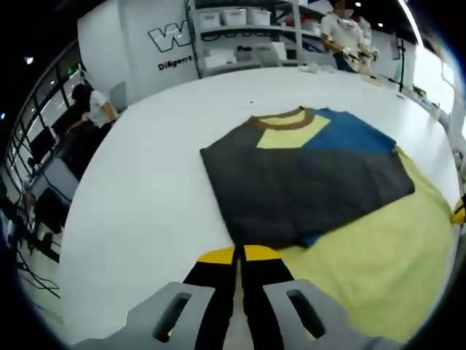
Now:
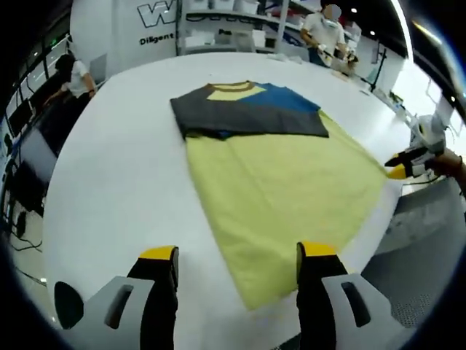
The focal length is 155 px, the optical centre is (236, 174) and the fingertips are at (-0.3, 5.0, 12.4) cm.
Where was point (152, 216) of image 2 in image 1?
out of view
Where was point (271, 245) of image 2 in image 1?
out of view
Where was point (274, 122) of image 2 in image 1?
[366, 188]
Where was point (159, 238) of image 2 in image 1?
out of view
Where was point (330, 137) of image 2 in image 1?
[415, 190]
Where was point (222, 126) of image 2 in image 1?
[304, 221]
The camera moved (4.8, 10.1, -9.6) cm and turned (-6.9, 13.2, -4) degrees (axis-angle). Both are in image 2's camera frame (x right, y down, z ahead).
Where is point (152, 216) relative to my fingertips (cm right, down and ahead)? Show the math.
Same point in image 1: out of view, so can't triangulate
Depth by eye ≈ 14.6 cm
Right of the camera ≈ -9.1 cm
Down from the camera ≈ 4.5 cm
Offset = (right, down, depth) − fingertips = (-9.1, 4.5, 14.6) − (-0.3, 5.0, 12.4) = (-8.8, -0.5, 2.2) cm
Between the fingers? no
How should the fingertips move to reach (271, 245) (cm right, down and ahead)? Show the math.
Same point in image 1: out of view, so can't triangulate
Depth by eye ≈ 13.9 cm
Right of the camera ≈ 3.4 cm
Down from the camera ≈ 7.0 cm
Offset = (right, down, depth) − fingertips = (3.4, 7.0, 13.9) − (-0.3, 5.0, 12.4) = (3.7, 2.0, 1.5) cm
Between the fingers? no
